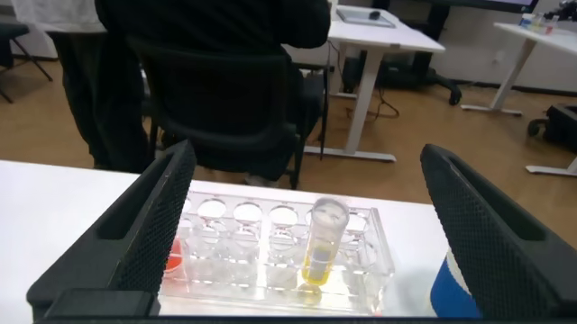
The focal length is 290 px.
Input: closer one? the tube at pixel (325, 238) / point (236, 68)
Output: tube at pixel (325, 238)
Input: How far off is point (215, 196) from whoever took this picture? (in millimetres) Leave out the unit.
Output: 311
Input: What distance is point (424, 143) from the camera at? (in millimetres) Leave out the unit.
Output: 2026
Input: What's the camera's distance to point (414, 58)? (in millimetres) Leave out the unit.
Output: 2762
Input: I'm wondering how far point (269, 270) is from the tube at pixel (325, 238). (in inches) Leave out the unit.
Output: 3.9
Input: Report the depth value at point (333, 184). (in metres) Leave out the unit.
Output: 1.584
